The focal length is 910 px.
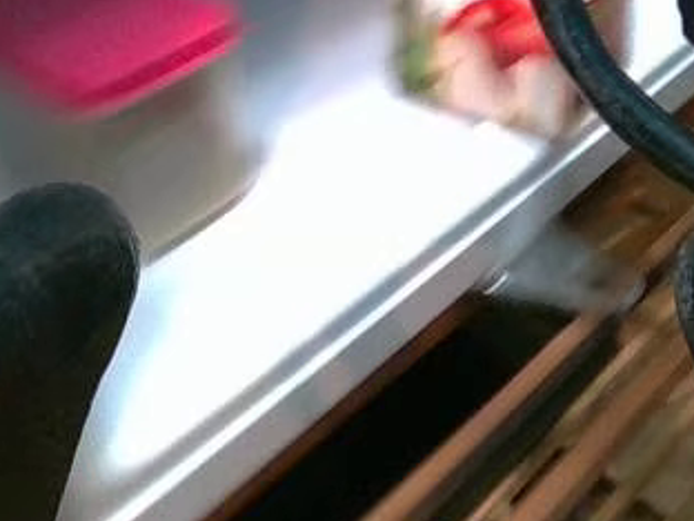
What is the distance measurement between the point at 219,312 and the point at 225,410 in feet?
0.111

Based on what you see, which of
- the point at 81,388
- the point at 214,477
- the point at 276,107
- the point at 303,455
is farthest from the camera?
the point at 276,107

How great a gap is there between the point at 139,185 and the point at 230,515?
0.099 meters

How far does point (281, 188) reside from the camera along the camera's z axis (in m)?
0.304

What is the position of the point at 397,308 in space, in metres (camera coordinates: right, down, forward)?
(0.015, 0.014, 0.276)

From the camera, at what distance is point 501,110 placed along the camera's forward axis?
31.5cm

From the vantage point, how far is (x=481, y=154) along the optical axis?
312 mm

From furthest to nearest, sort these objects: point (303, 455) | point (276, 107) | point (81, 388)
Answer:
point (276, 107) → point (303, 455) → point (81, 388)

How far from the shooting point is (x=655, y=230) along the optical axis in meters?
0.341

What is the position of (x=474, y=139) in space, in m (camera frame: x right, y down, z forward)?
(0.046, -0.043, 0.318)

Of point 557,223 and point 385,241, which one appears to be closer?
point 385,241

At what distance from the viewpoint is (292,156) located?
1.037 ft

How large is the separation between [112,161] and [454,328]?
13.8 centimetres

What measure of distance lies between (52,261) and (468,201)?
227mm

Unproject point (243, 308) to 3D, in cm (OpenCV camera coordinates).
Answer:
(-3.0, 1.4, 26.5)

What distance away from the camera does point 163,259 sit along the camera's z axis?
28.0 centimetres

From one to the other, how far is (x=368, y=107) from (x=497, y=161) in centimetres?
5.6

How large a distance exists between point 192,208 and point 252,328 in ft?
0.155

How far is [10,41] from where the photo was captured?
256 mm

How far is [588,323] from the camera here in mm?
306

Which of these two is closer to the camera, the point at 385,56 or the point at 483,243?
the point at 483,243

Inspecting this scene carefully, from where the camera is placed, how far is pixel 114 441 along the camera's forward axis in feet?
0.755

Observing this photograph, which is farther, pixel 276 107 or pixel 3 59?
pixel 276 107
